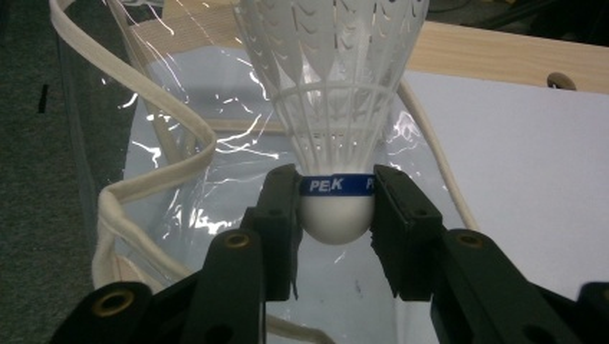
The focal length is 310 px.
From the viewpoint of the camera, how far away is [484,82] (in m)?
0.396

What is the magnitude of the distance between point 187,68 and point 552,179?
440 mm

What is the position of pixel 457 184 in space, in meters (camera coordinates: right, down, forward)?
(0.170, 0.013, 0.346)

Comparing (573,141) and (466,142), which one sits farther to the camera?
(573,141)

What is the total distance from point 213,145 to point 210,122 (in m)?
0.168

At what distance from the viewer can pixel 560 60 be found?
0.463m

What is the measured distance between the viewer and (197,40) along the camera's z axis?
229mm

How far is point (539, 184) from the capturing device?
0.366 metres

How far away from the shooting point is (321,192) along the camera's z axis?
0.307ft

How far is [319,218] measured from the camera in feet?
0.313

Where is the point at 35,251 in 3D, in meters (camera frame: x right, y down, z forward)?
(-0.769, 0.226, 0.881)

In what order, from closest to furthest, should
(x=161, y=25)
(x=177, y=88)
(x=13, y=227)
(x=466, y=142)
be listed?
(x=161, y=25) < (x=177, y=88) < (x=466, y=142) < (x=13, y=227)

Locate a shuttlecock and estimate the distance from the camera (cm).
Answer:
(331,92), 7.7 cm

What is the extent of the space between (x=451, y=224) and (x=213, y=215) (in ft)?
0.802

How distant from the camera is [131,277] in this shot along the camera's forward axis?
137mm

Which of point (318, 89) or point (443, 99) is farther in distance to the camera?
point (443, 99)

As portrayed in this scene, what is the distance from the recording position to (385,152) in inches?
13.44

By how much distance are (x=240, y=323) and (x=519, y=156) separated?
1.385 feet
